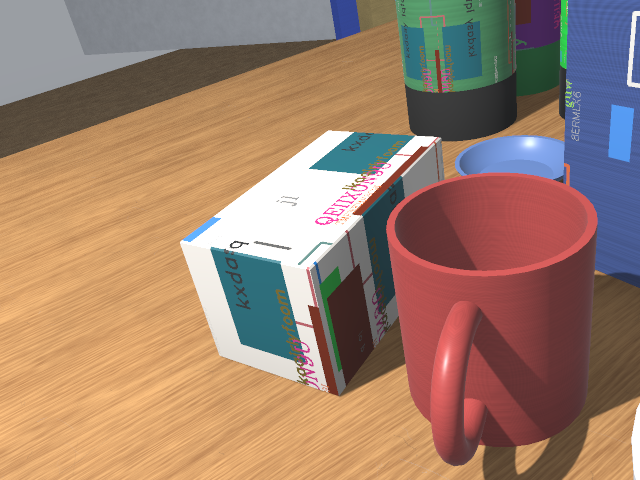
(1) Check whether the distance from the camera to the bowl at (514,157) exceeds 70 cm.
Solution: no
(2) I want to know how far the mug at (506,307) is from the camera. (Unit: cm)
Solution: Along the camera's viewing axis, the mug at (506,307) is 19.4 cm out.
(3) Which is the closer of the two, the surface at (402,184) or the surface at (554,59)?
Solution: Between the surface at (402,184) and the surface at (554,59), the one closer to the camera is the surface at (402,184).
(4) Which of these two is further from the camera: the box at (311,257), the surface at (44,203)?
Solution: For the box at (311,257) versus the surface at (44,203), the deeper object is the surface at (44,203).
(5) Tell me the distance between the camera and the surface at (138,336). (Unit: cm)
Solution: The distance from the camera to the surface at (138,336) is 33.0 cm.
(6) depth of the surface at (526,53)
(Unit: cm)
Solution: The depth at the surface at (526,53) is 51.3 cm.
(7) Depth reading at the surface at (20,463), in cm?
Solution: Along the camera's viewing axis, the surface at (20,463) is 26.5 cm out.
